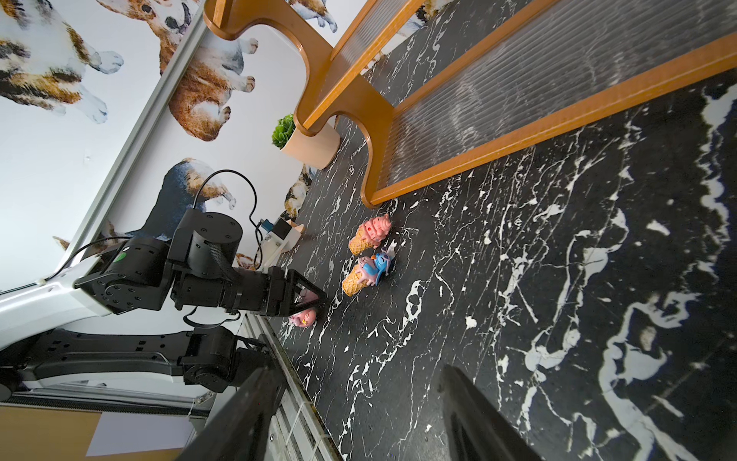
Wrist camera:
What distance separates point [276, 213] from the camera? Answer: Its depth is about 806 mm.
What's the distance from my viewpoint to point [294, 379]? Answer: Roughly 437 mm.
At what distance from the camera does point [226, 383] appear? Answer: About 427 mm from the camera.
